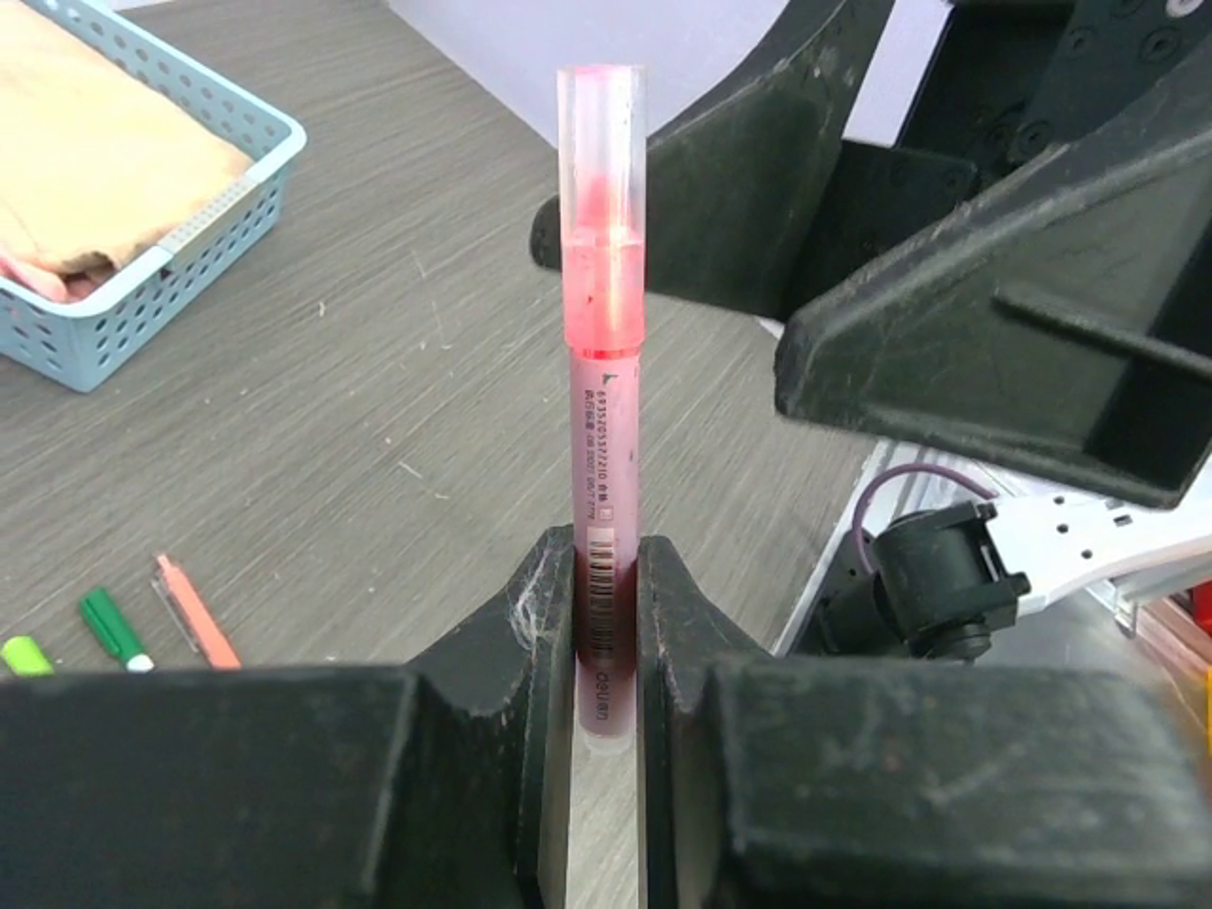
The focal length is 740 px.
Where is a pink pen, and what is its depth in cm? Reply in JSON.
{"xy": [603, 137], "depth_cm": 9.8}
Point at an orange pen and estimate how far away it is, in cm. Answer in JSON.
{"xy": [171, 582], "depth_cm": 37.6}
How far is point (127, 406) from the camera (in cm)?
42.0
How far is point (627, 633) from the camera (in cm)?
13.0
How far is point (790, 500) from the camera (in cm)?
60.9
